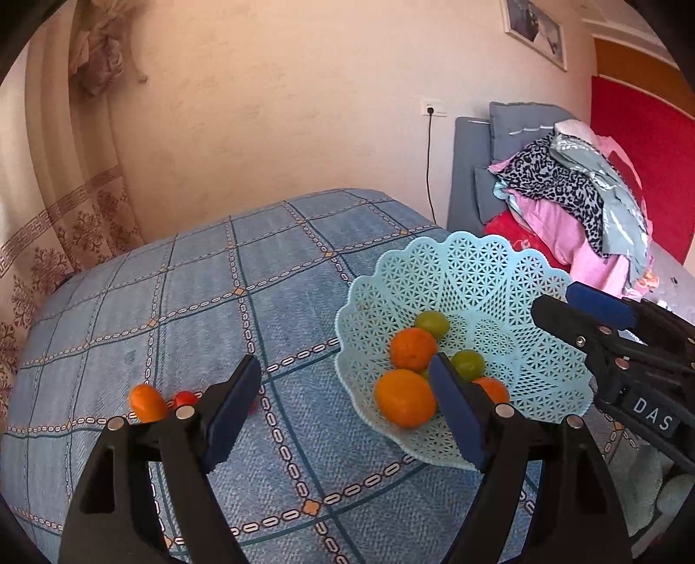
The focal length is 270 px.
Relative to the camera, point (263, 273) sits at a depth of 32.5 centimetres.
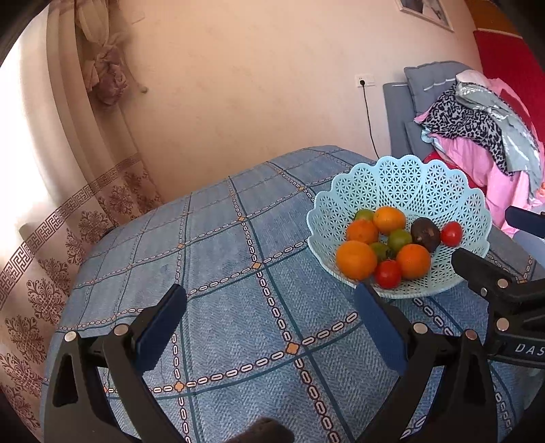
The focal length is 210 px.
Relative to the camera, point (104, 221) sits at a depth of 56.4 centimetres.
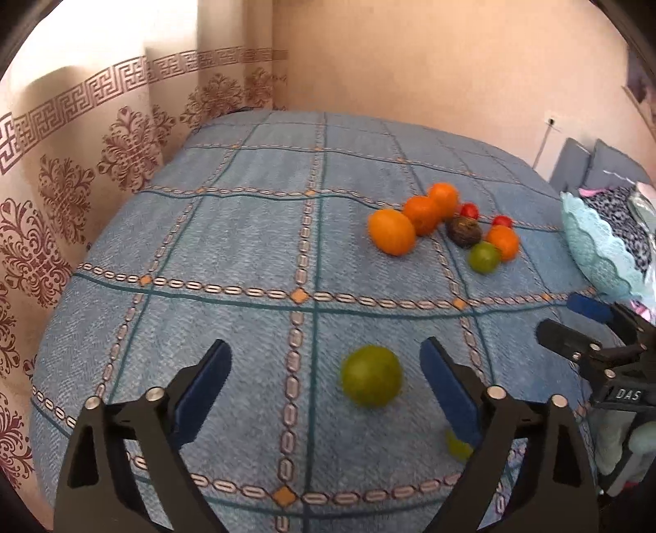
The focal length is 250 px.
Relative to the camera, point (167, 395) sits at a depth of 6.2 centimetres.
